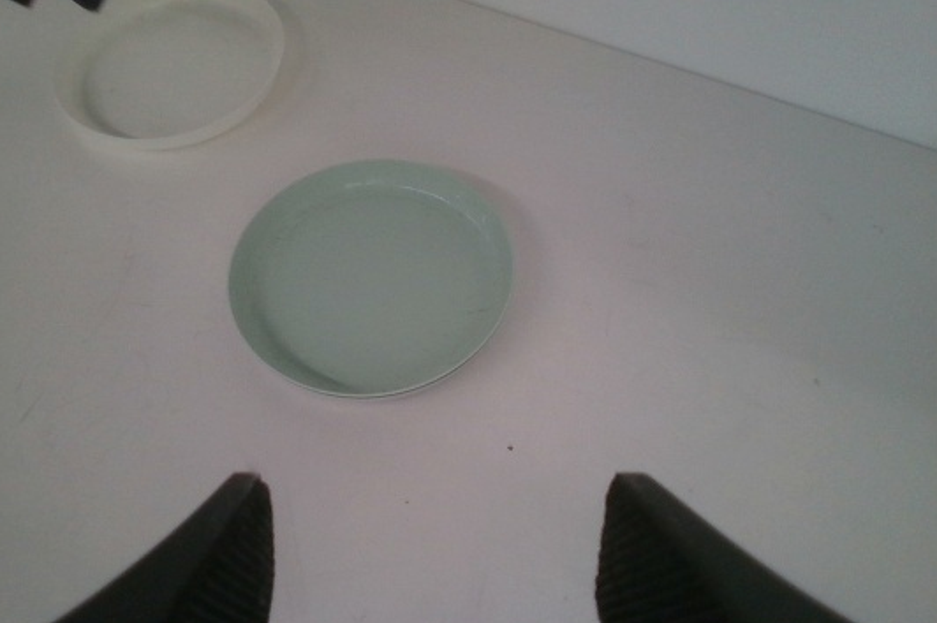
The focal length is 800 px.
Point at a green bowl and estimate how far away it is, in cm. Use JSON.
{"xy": [372, 271], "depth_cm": 53.2}
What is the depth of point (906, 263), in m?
0.511
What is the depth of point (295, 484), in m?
0.464
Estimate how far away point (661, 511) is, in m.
0.101
